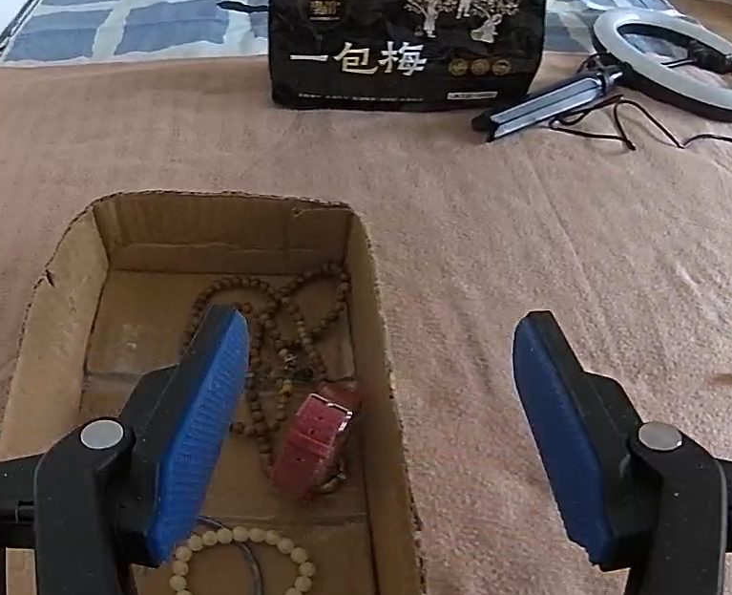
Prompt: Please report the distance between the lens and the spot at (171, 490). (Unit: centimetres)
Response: 8 centimetres.

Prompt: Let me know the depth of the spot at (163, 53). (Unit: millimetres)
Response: 540 millimetres.

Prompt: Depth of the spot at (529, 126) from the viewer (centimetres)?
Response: 49 centimetres.

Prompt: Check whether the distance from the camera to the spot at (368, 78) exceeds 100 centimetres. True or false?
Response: False.

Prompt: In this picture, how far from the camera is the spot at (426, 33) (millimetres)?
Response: 444 millimetres.

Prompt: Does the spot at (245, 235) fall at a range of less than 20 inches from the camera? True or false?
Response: True.

